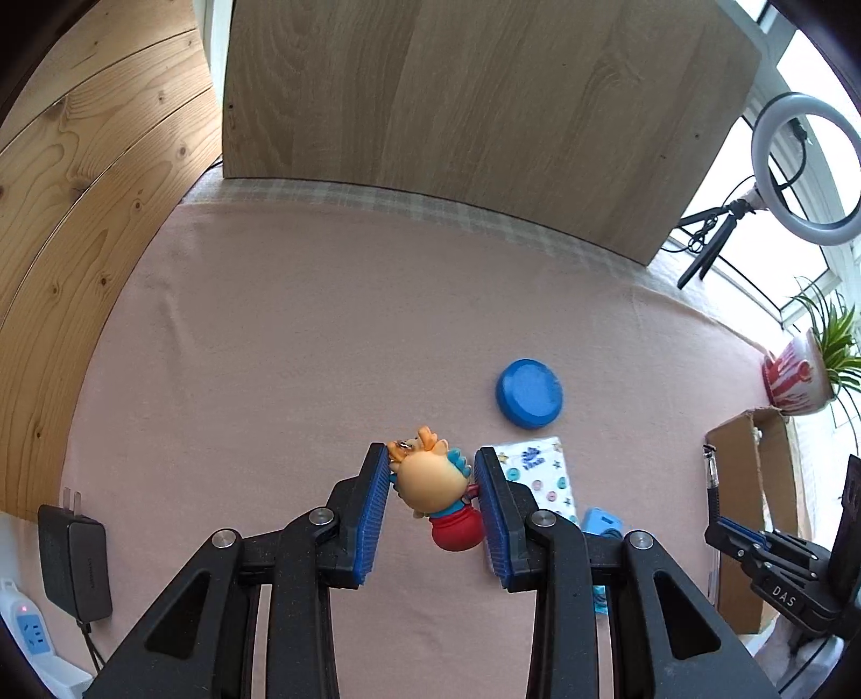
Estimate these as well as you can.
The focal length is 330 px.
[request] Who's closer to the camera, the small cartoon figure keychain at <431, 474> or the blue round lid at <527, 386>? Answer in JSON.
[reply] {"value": "small cartoon figure keychain"}
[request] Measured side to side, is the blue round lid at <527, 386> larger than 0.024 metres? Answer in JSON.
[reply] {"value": true}
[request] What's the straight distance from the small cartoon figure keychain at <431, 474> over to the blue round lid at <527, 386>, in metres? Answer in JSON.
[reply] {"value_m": 0.134}
